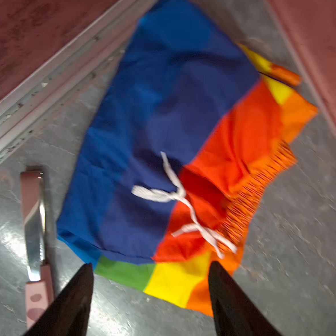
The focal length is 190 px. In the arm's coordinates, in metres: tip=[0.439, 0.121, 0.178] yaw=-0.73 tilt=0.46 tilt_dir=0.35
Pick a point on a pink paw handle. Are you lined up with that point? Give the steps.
Pink paw handle: pixel (37, 299)
Spot straight below the gripper: (124, 206)
Offset right in the image ~ -0.095 m
Offset up in the image ~ -0.098 m
Image right, in the arm's axes = (cos(yaw), sin(yaw)) = (cos(-0.73), sin(-0.73)) = (0.745, -0.667)
Image up, in the arm's axes = (-sin(yaw), cos(yaw)) = (0.667, 0.745)
Move = offset right * image right + offset up * image up = -0.095 * (0.745, -0.667) + (-0.098) * (0.667, 0.745) = (-0.136, -0.010) m
Target = tip + move = (0.439, 0.121) + (-0.136, -0.010) = (0.303, 0.111) m
Distance to move = sqrt((-0.136)**2 + (-0.010)**2) = 0.136 m
Lined up (within 0.02 m)? 0.136 >= 0.02, so no
